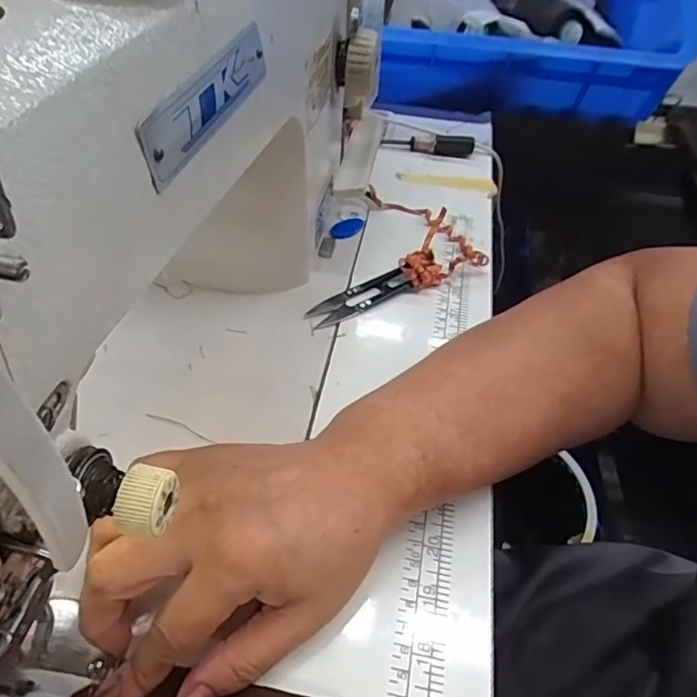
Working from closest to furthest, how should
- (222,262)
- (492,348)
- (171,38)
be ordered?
(171,38)
(492,348)
(222,262)

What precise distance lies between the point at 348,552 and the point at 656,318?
0.694 feet

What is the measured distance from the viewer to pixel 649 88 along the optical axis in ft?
1.843

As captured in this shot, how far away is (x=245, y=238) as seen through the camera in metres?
0.381

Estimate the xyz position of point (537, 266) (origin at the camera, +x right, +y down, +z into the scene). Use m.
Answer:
(0.325, -0.141, 0.941)

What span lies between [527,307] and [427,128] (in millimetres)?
301

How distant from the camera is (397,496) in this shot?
0.828ft

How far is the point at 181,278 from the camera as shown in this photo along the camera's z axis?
404 mm

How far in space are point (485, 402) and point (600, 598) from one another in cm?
23.6

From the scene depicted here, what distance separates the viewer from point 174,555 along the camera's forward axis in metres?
0.221

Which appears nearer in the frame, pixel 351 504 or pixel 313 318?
pixel 351 504

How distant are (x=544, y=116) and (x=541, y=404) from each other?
453 mm

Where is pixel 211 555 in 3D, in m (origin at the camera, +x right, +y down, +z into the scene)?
(-0.052, 0.079, 0.209)

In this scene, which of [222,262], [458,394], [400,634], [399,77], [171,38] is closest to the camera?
[171,38]

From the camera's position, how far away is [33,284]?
5.11 inches

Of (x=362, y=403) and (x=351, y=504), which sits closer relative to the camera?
(x=351, y=504)

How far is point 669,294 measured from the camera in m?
0.303

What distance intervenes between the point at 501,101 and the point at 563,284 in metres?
0.341

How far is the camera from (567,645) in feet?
1.248

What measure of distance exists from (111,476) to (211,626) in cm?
8.6

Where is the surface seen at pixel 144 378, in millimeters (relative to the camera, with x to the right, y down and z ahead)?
(-126, 19, 338)

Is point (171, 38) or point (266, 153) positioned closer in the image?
point (171, 38)

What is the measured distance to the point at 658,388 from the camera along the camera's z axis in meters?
0.304
